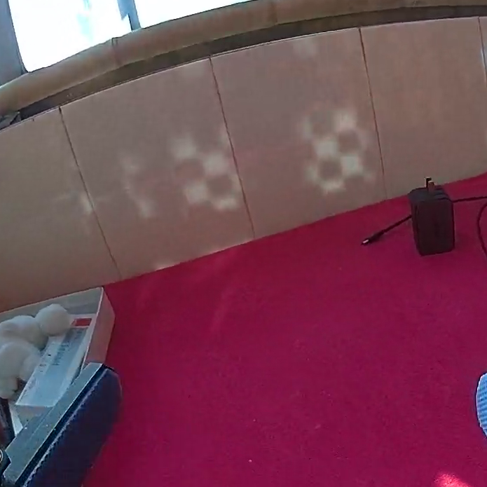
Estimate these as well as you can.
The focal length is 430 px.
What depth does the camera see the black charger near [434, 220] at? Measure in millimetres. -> 442
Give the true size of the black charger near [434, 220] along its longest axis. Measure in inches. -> 3
